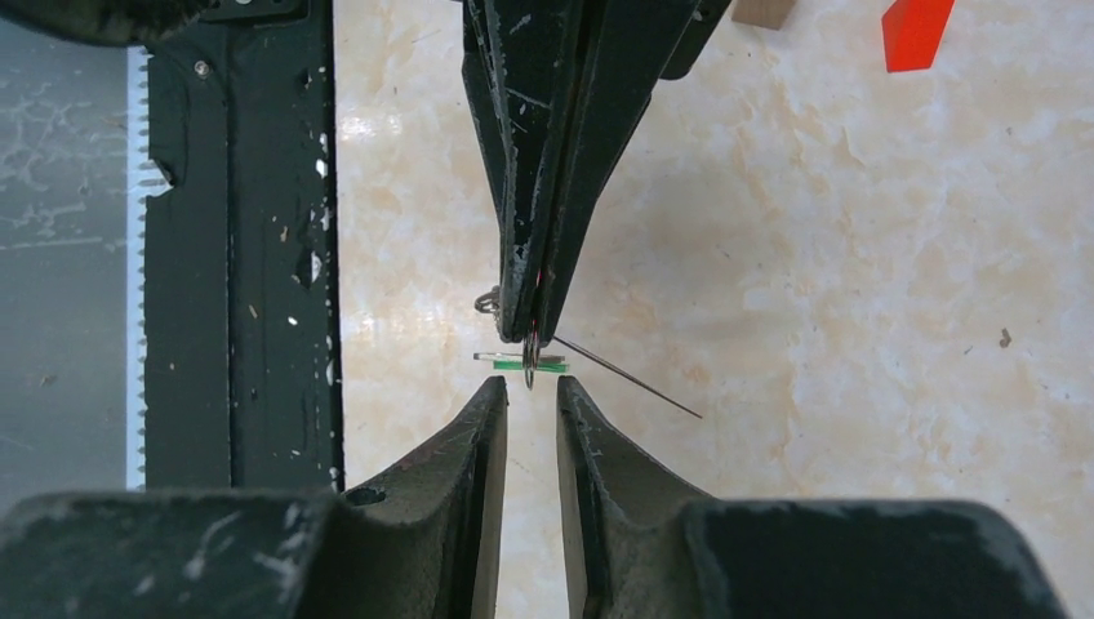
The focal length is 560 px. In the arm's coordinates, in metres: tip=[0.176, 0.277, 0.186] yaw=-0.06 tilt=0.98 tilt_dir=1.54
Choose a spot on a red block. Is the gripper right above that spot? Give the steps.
Red block: pixel (906, 57)
Spot straight below the gripper: (550, 381)
Offset right in the picture ≈ 0.206 m
Offset up in the picture ≈ 0.187 m
Picture right, in the arm's axes = (cos(yaw), sin(yaw)) = (cos(-0.06), sin(-0.06)) = (0.998, -0.060)
Picture up, in the arm's axes = (-sin(yaw), cos(yaw)) = (0.060, 0.998)
Move = offset right * picture right + offset up * picture up = 0.206 * (0.998, -0.060) + 0.187 * (0.060, 0.998) = (0.217, 0.174) m
Target = tip + move = (0.176, 0.277) + (0.217, 0.174) = (0.393, 0.451) m
Length of the move = sqrt(0.217^2 + 0.174^2) = 0.278 m
Lined up (within 0.02 m)? 0.278 >= 0.02, so no
